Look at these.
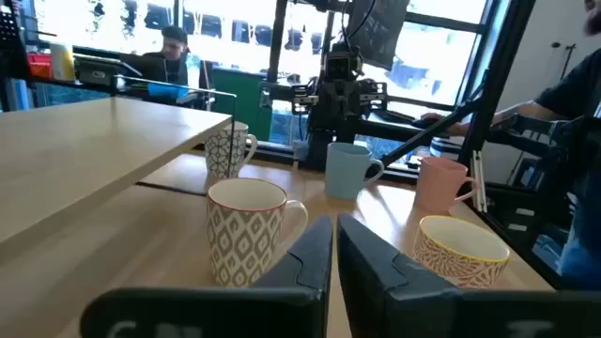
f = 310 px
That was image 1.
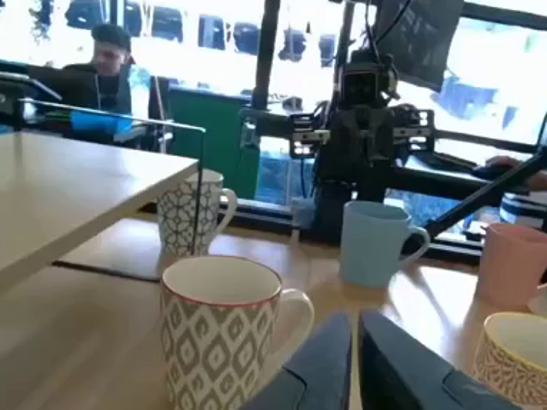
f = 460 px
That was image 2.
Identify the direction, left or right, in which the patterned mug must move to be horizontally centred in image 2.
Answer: left
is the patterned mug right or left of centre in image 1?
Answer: right
